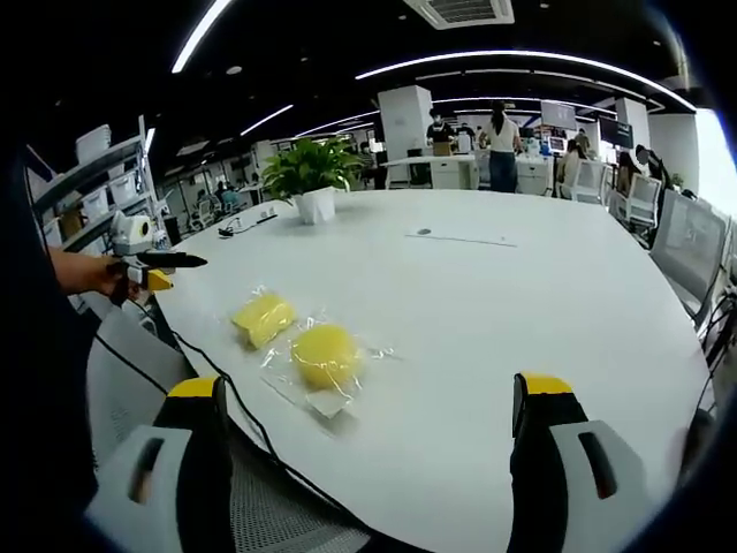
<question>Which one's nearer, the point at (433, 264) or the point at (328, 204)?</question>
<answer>the point at (433, 264)</answer>
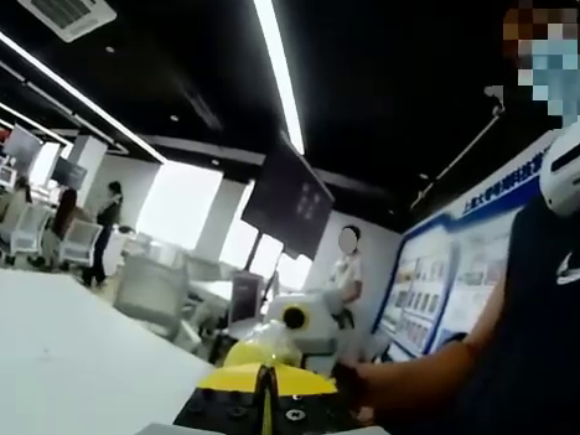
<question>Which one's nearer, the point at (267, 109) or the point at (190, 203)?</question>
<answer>the point at (267, 109)</answer>
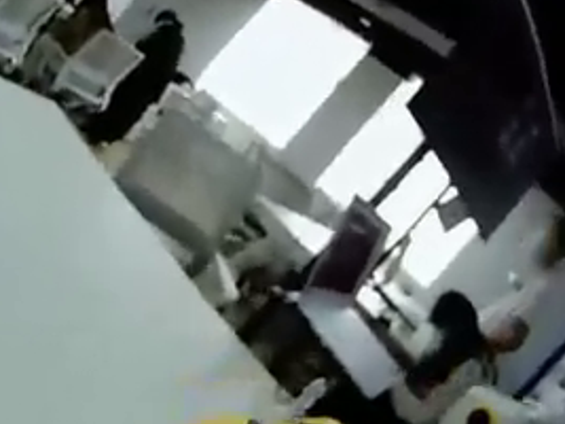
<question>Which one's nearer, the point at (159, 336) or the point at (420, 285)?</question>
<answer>the point at (159, 336)</answer>
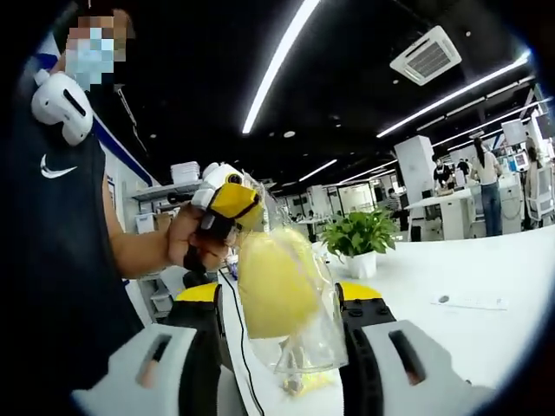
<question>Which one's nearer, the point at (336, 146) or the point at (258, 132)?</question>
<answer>the point at (258, 132)</answer>
